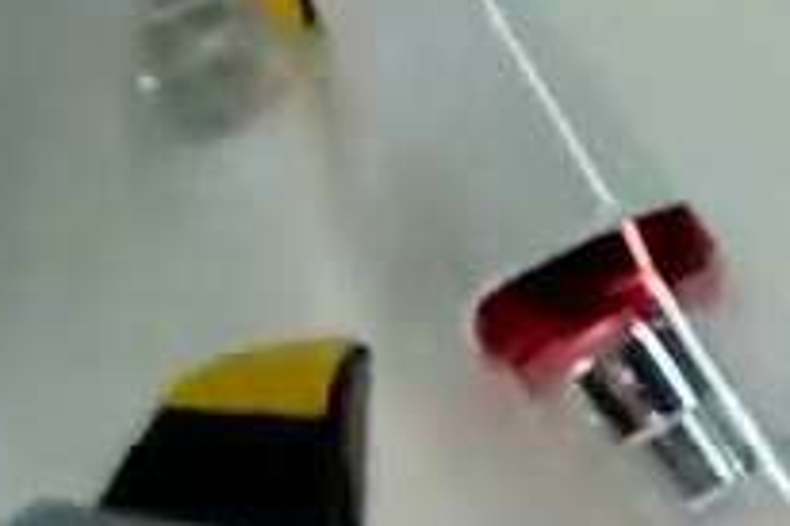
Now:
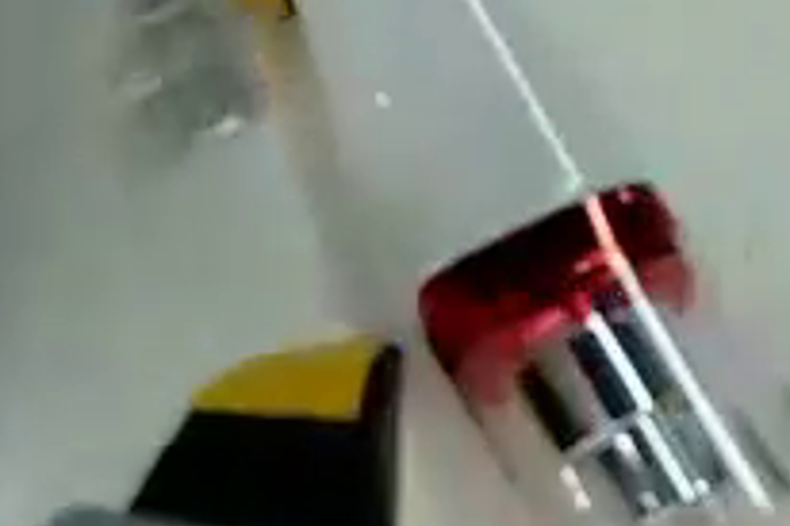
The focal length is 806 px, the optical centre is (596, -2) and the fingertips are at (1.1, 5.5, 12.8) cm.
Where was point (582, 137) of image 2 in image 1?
[612, 159]
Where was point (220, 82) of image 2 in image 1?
[229, 81]
